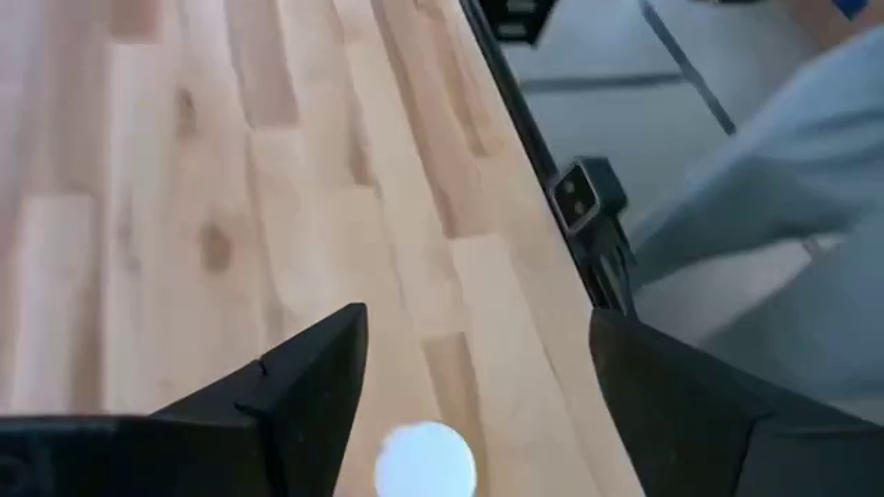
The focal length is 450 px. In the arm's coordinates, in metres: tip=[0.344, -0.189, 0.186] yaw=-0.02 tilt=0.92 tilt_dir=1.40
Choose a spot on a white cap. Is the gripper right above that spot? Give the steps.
White cap: at (424, 460)
Where the gripper would land: (416, 426)
Offset right in the image ≈ 0.004 m
Offset up in the image ≈ -0.015 m
Image right, in the arm's axes = (cos(yaw), sin(yaw)) = (cos(-0.02), sin(-0.02)) = (1.000, -0.020)
Image up, in the arm's axes = (-sin(yaw), cos(yaw)) = (0.020, 1.000)
Move = offset right × image right + offset up × image up = 0.004 × (1.000, -0.020) + (-0.015) × (0.020, 1.000) = (0.004, -0.015) m
New position = tip + move = (0.344, -0.189) + (0.004, -0.015) = (0.348, -0.204) m
Distance to move = √(0.004² + (-0.015)²) = 0.016 m
Lined up (within 0.02 m)? 0.016 < 0.02, so yes
